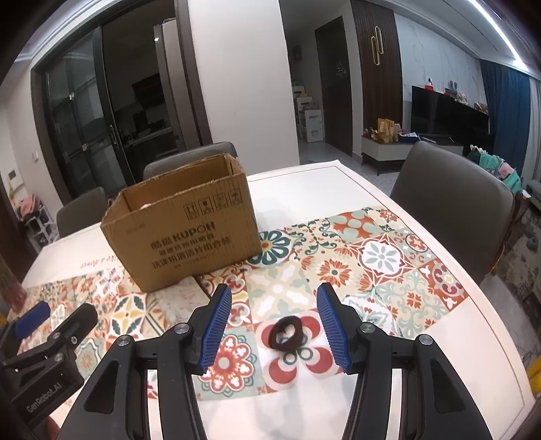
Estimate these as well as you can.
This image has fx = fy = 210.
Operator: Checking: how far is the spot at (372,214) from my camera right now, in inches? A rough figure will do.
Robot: ~16 in
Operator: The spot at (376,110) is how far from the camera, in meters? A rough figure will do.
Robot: ~2.00 m
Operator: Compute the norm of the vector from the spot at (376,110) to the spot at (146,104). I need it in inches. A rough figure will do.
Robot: ~137 in
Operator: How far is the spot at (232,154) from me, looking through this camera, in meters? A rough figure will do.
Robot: ~0.67 m
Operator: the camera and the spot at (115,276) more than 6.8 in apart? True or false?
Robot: true
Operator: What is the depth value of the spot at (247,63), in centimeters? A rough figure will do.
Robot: ~100 cm
